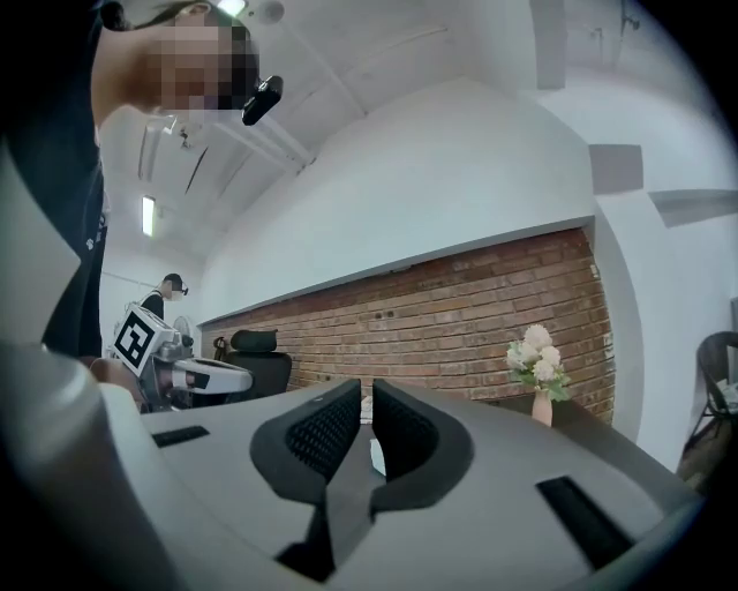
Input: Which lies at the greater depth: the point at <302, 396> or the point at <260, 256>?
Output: the point at <260, 256>
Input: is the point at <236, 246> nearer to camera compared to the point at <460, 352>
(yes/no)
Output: no
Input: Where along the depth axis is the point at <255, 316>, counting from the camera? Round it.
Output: about 165cm
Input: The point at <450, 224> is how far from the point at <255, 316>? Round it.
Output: about 191cm
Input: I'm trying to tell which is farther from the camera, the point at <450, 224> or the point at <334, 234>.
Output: the point at <334, 234>
